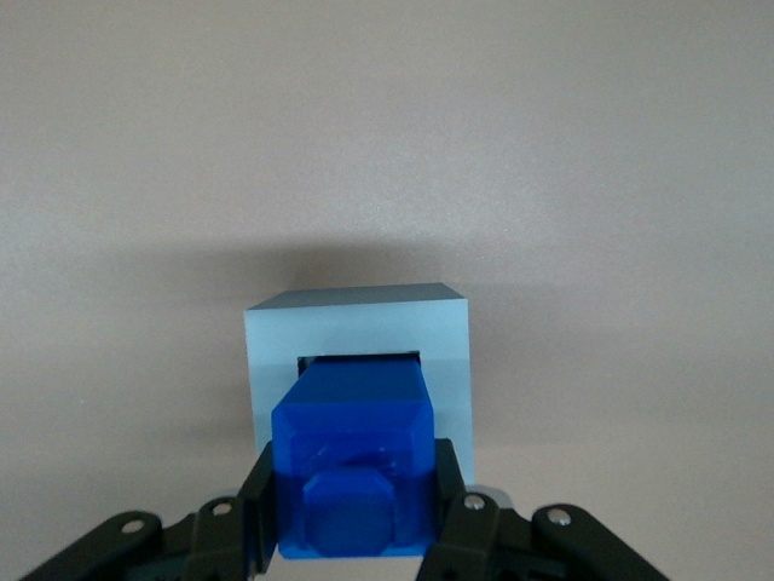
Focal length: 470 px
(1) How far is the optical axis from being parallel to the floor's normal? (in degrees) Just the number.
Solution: 5
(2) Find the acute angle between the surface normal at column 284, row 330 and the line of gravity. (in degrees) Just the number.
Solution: 1
